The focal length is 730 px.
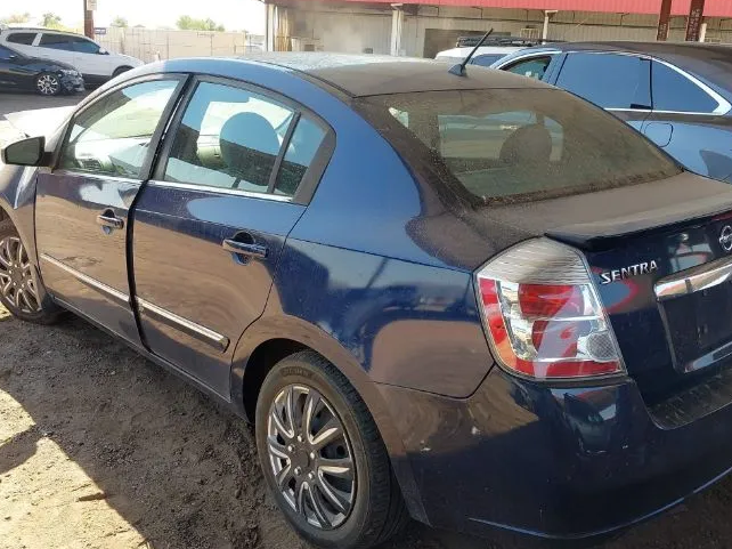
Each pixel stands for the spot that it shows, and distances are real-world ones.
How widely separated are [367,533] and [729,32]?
1331 inches

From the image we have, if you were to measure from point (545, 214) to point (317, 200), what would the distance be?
0.71 m

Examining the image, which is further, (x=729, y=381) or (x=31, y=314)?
(x=31, y=314)

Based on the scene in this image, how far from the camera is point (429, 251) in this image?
1967mm

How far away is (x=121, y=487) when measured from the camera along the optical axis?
2845 mm

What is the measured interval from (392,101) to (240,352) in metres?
1.02

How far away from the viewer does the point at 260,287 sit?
7.93ft

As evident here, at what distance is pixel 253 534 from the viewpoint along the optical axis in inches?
102

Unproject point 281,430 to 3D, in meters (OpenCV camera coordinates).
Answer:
(-0.29, 0.54, 2.53)

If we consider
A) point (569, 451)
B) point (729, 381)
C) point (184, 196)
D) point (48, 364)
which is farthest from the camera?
point (48, 364)

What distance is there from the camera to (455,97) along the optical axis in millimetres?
2648

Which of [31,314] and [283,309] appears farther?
[31,314]

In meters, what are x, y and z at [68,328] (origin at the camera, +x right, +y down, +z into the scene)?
(-1.71, 0.31, 4.29)

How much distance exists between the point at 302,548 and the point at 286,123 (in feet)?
4.80

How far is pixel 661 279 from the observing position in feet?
6.38

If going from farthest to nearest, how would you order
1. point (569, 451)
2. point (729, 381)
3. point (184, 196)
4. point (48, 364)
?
point (48, 364) > point (184, 196) > point (729, 381) > point (569, 451)

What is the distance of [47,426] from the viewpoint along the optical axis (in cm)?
326

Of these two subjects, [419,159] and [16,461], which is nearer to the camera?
[419,159]

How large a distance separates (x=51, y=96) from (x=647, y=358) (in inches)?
770

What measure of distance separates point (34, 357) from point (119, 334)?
85 centimetres

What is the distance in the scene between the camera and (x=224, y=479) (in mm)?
2912

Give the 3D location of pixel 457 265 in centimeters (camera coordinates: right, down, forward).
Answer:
(24, -2, 190)

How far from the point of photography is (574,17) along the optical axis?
1202 inches
